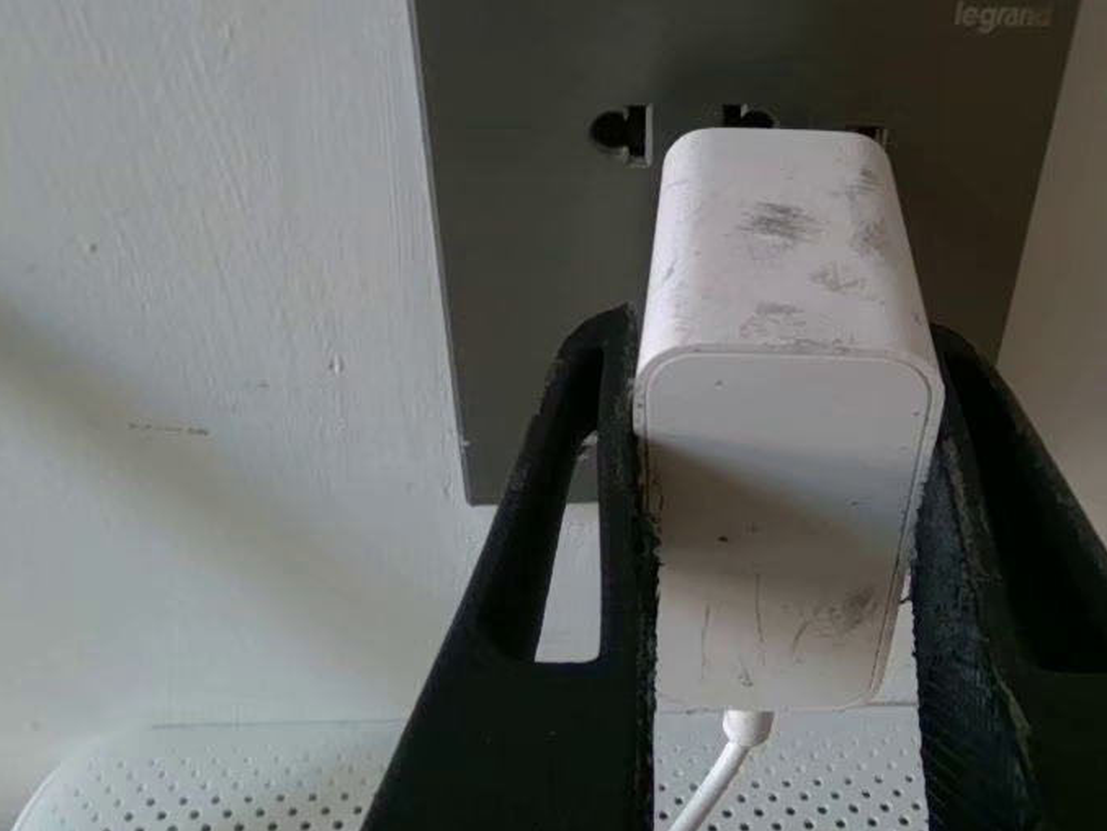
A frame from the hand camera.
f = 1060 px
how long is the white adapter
approx. 7.1 cm
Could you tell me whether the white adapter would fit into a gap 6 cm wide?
yes
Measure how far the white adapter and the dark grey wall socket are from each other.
approx. 6.5 cm
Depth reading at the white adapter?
approx. 10.4 cm
